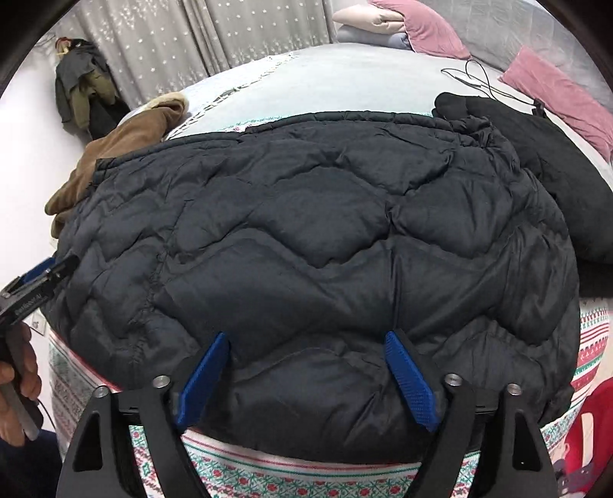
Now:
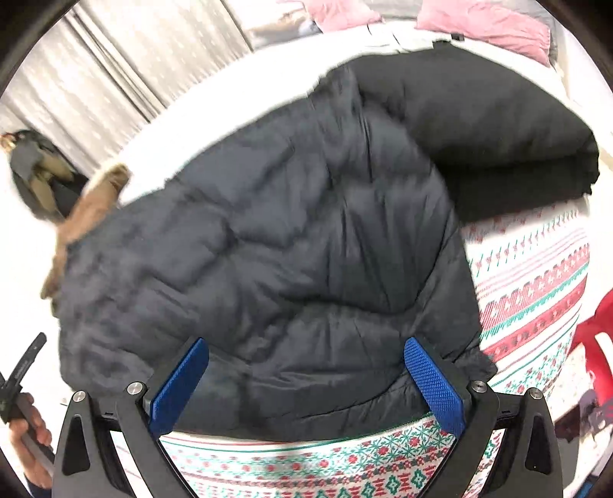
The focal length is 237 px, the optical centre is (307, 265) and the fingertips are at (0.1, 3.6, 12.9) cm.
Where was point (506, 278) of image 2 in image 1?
[587, 336]
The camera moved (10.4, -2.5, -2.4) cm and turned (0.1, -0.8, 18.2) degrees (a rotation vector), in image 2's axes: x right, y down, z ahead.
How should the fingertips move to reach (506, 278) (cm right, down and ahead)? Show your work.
Same point in image 1: (587, 336)
Lens distortion: too large to triangulate
Depth ≈ 13.9 cm
Right of the camera ≈ 15.9 cm
Down from the camera ≈ 1.0 cm
From the fingertips = (right, down, depth) - fingertips = (15.9, 1.0, 13.9) - (0.1, 3.6, 12.9) = (15.8, -2.6, 1.0) cm
If I closed now, would that point be between the fingertips? no
